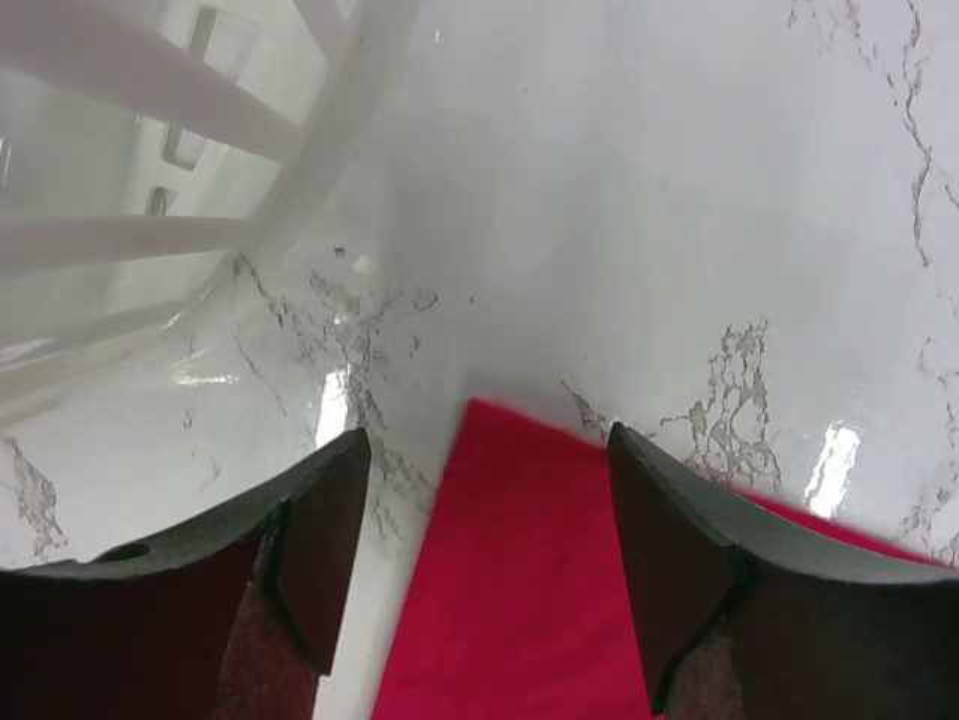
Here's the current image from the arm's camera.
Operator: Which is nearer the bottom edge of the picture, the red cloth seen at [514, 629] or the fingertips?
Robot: The red cloth seen at [514, 629] is closer to the bottom edge than the fingertips.
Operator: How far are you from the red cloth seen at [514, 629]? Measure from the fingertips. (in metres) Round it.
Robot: The red cloth seen at [514, 629] is located 0.06 m from the end effector's fingertips.
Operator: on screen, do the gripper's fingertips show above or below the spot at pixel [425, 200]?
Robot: In the shot, the gripper's fingertips are below the spot at pixel [425, 200].
